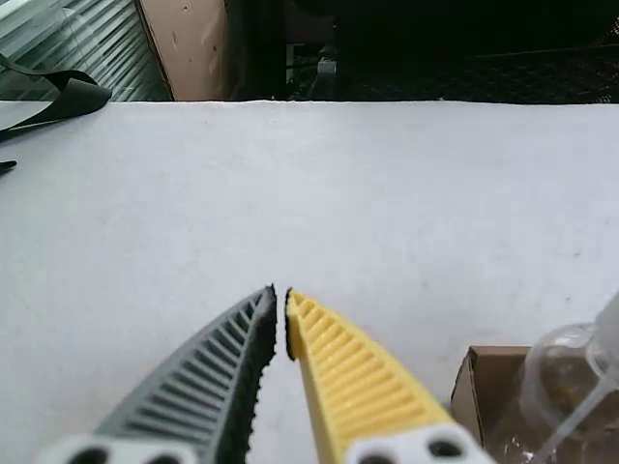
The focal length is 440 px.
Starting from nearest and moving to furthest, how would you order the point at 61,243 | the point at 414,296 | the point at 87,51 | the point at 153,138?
the point at 414,296 < the point at 61,243 < the point at 153,138 < the point at 87,51

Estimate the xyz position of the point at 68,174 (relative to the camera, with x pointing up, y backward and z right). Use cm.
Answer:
(5.5, -40.3, -21.9)

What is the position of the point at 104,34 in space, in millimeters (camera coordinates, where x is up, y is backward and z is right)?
(456, -997, -460)

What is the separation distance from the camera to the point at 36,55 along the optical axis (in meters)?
0.860

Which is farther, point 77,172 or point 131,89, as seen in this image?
point 131,89

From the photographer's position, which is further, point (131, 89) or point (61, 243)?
point (131, 89)

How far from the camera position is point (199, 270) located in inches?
11.85

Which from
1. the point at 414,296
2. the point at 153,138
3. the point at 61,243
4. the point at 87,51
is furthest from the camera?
the point at 87,51

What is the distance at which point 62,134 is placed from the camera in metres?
0.457

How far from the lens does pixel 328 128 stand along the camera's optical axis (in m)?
0.406

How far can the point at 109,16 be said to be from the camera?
97.3cm

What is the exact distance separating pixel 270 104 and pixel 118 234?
0.669 feet

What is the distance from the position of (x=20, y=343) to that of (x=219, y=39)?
3.976 ft

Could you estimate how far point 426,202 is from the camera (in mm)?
321

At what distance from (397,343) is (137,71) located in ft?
3.363

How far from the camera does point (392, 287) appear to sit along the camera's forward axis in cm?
27.2

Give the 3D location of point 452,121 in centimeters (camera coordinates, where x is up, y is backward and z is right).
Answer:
(10.0, -38.8, 12.8)

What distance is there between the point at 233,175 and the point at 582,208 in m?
0.263

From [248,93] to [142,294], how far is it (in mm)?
1305

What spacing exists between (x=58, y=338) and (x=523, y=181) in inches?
13.20

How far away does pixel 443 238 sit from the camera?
11.59 inches

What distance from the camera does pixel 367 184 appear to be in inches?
13.55

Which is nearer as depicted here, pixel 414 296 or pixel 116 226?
pixel 414 296
